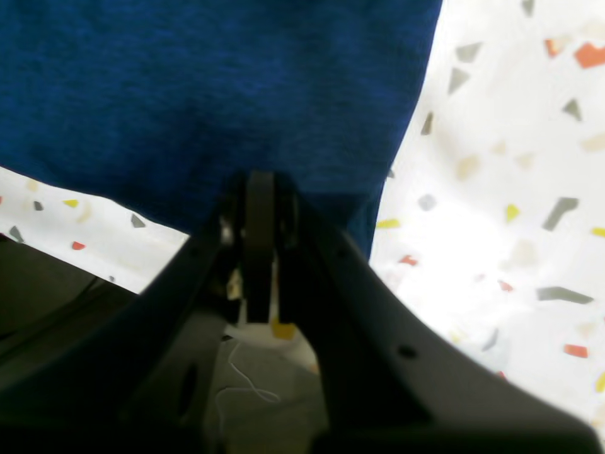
Looking at this photo, what's the depth of point (433, 196), in millimetres? Return JSON.

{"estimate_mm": 149}

Depth to point (254, 364), please. Use millimetres. Return JSON.

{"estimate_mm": 174}

Calculate the distance from point (433, 196) to point (546, 22). Use millimetres. Return JSON.

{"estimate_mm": 69}

What's the depth of point (546, 22) in this frame, in millimetres? Return JSON.

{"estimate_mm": 128}

